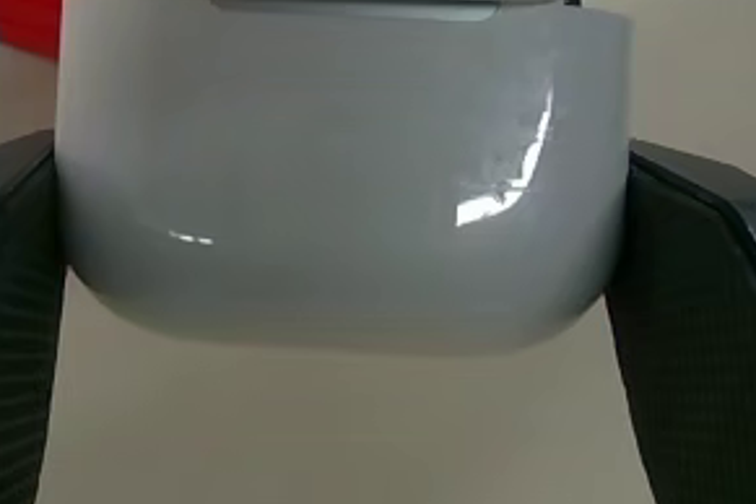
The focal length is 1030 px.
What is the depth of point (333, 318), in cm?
8.7
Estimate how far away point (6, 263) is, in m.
0.076
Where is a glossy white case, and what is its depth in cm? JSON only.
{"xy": [380, 175], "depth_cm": 8.6}
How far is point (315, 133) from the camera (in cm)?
8.7
